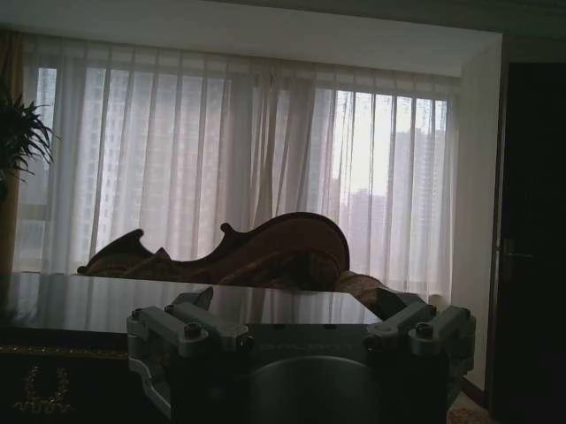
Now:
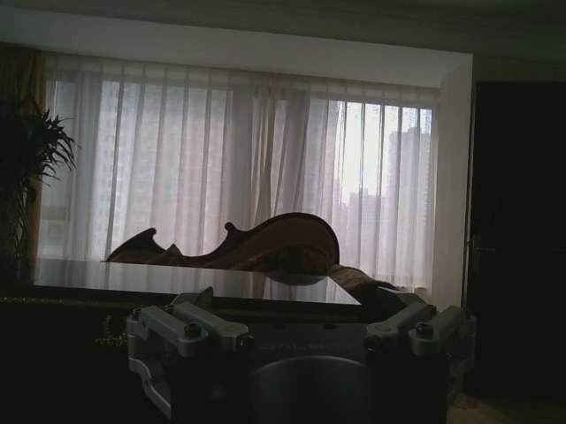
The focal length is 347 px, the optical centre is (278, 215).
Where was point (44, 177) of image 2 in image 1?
[18, 172]
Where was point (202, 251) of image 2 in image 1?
[197, 254]
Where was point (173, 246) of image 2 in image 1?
[162, 249]
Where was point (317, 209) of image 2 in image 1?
[323, 209]
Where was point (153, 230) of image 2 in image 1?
[140, 232]
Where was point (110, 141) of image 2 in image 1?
[96, 134]
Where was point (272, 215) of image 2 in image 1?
[274, 215]
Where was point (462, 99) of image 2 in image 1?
[488, 85]
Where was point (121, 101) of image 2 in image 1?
[108, 90]
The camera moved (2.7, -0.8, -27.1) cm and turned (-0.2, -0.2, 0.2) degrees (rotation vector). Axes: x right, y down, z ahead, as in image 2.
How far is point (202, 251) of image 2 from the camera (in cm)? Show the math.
Same point in image 1: (197, 254)
Lens distortion: small
With the camera's turn undone = (197, 254) rotated by (0.2, 0.2, -0.2) degrees = (198, 253)
Shift in x = 198 - 202 = -4 px, too small to triangulate
Estimated depth ≈ 300.0 cm
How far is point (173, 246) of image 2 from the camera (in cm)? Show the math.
Same point in image 1: (162, 249)
Lens distortion: small
With the camera's turn undone = (162, 249) rotated by (0.2, 0.2, -0.2) degrees = (164, 248)
Shift in x = 164 - 173 = -9 px, too small to triangulate
Estimated depth ≈ 221.5 cm
